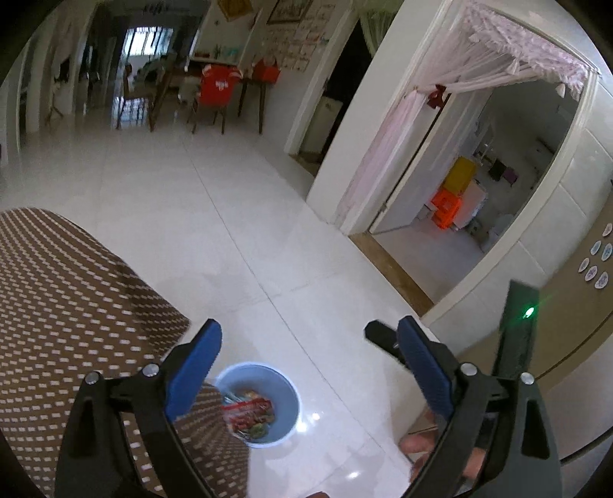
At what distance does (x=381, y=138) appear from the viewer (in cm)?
124.3

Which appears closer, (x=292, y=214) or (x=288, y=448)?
(x=288, y=448)

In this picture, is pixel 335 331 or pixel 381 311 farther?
pixel 381 311

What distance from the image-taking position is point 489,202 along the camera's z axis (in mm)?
2893

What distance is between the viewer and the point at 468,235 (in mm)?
3208

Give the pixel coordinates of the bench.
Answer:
[77,287]

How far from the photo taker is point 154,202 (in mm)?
1182

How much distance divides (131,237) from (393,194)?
5.525 ft

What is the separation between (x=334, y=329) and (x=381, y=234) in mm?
1124

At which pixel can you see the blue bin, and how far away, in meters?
(284, 387), 0.585 meters

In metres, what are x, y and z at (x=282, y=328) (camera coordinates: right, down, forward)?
(-0.113, 0.302, 0.969)

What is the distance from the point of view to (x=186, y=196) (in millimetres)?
1328

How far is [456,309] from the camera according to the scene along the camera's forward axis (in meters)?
1.139

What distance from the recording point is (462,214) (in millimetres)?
2648

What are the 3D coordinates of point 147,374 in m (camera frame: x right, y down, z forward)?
(-0.057, 0.041, 0.061)

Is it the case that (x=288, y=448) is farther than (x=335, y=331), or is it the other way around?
(x=335, y=331)

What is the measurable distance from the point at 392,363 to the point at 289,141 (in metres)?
2.322

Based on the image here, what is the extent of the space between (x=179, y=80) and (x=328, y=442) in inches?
181.12

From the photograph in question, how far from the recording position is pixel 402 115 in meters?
1.097
